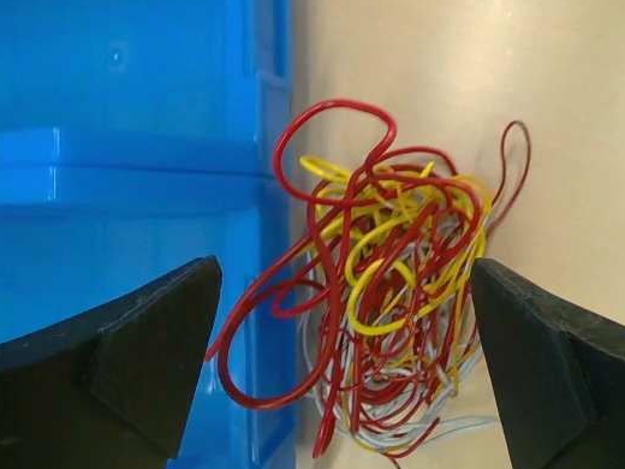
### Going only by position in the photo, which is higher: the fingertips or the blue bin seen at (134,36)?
the blue bin seen at (134,36)

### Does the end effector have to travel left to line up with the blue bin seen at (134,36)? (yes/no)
yes

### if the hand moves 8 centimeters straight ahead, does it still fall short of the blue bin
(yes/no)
yes

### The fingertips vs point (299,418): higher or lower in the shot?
higher

